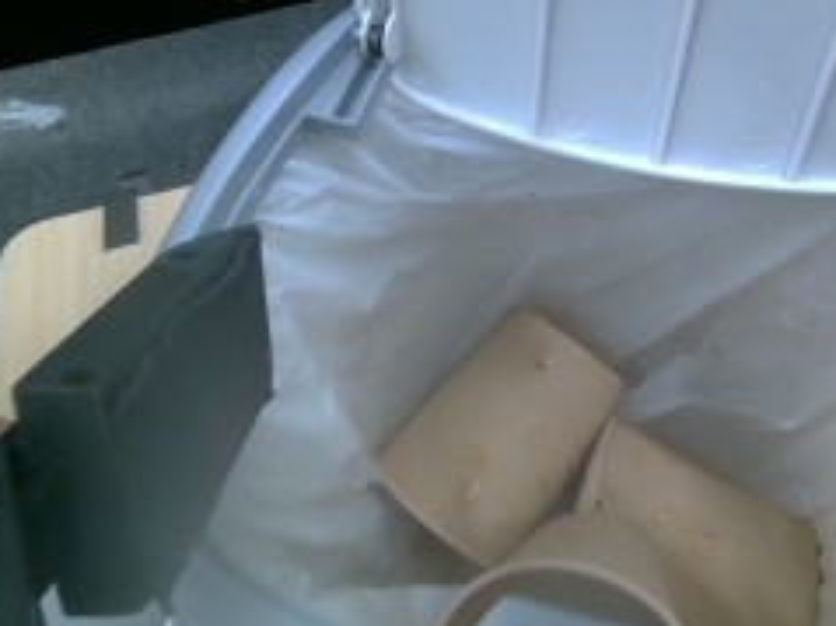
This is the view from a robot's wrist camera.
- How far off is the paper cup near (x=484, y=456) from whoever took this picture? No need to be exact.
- 27 cm.
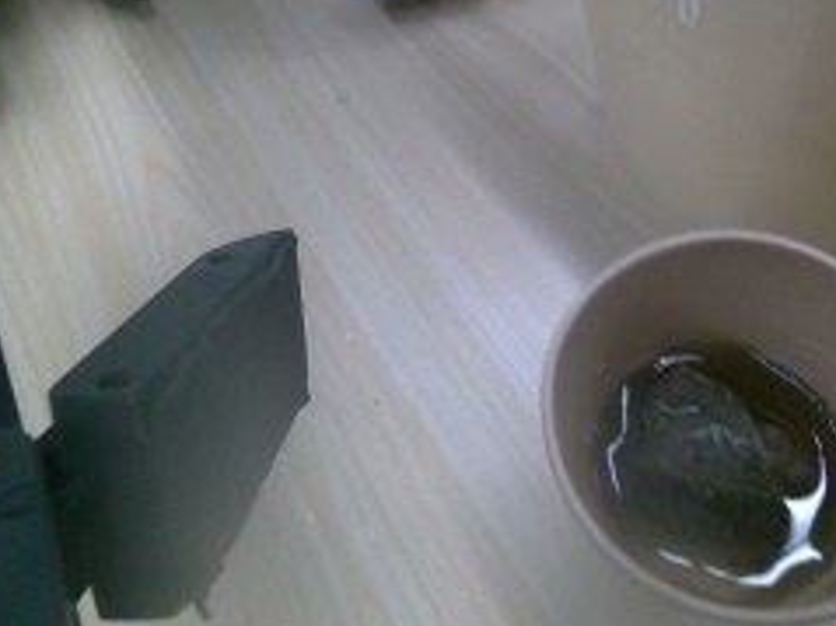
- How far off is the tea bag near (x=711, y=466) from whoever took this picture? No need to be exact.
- 17 cm.
